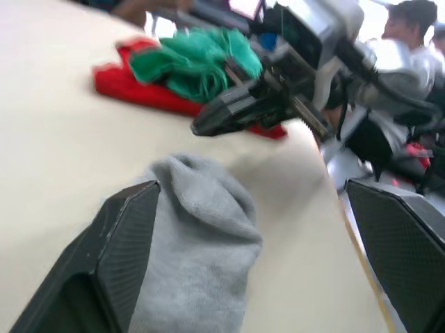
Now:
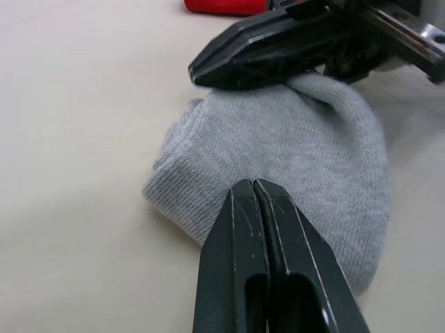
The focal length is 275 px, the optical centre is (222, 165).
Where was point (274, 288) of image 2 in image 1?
on the gripper
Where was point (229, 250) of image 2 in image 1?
on the gripper
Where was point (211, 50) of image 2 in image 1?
moved
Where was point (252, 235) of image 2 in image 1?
on the gripper
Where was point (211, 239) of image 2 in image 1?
on the gripper
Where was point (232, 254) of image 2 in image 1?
on the gripper
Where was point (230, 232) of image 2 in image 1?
on the gripper
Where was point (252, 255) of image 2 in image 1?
on the gripper
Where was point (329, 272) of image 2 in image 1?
on the gripper
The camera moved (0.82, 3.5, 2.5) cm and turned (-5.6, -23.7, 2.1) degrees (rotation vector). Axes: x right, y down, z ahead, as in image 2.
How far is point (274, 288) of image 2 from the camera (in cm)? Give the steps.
Match in image 1: it moves with the camera, so can't triangulate
Estimated depth ≈ 6.0 cm
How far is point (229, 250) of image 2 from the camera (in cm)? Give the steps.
Match in image 1: it moves with the camera, so can't triangulate
Estimated depth ≈ 6.2 cm
